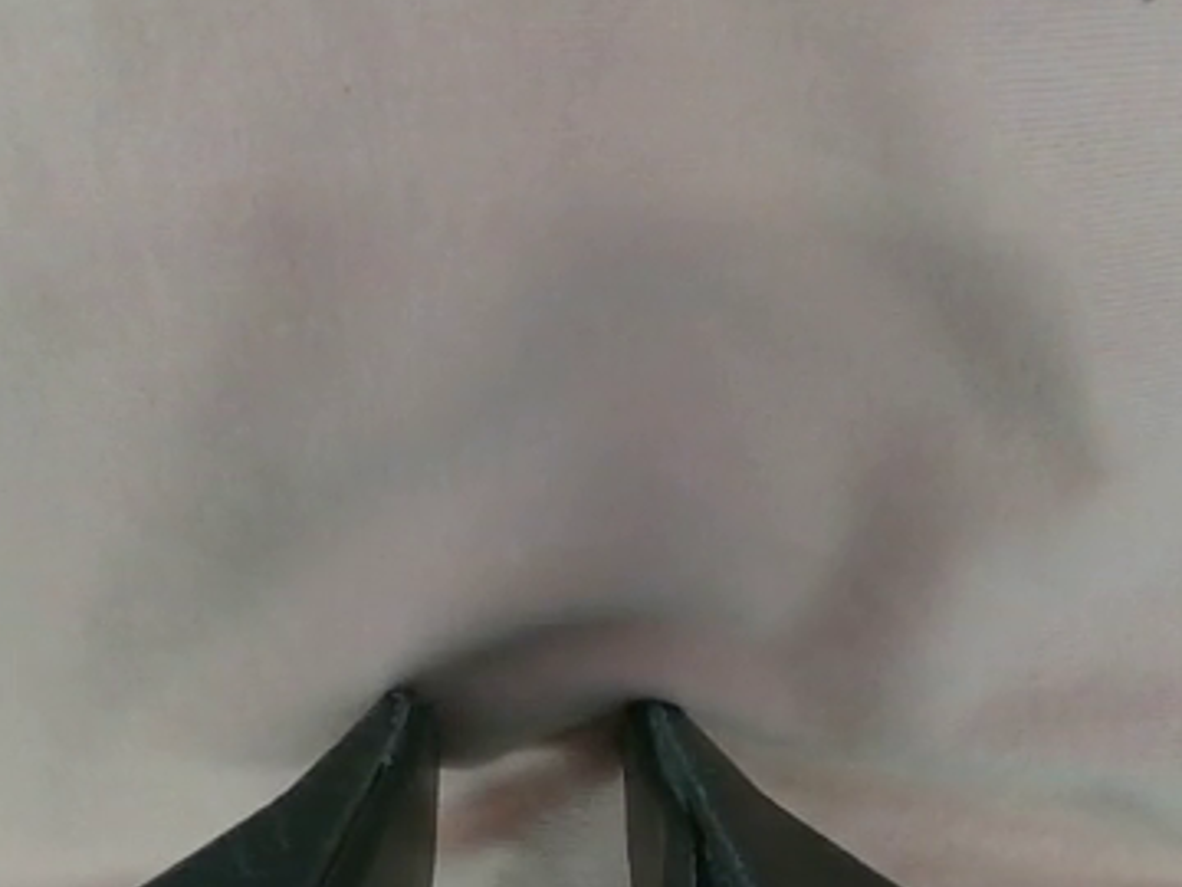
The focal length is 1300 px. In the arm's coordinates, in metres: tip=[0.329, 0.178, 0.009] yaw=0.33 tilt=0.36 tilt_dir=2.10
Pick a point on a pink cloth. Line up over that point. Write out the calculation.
Pink cloth: at (888, 264)
Going straight down, the gripper lands at: (526, 720)
Offset right in the image ≈ 0.034 m
Offset up in the image ≈ 0.055 m
Image right, in the arm's axes = (cos(yaw), sin(yaw)) = (cos(0.33), sin(0.33)) = (0.946, 0.324)
Image up, in the arm's axes = (-sin(yaw), cos(yaw)) = (-0.324, 0.946)
Move = offset right × image right + offset up × image up = 0.034 × (0.946, 0.324) + 0.055 × (-0.324, 0.946) = (0.014, 0.063) m
Target = tip + move = (0.329, 0.178) + (0.014, 0.063) = (0.343, 0.241) m
Distance to move = √(0.014² + 0.063²) = 0.065 m
Lined up before the move (within 0.02 m)? 0.065 ≥ 0.02, so no
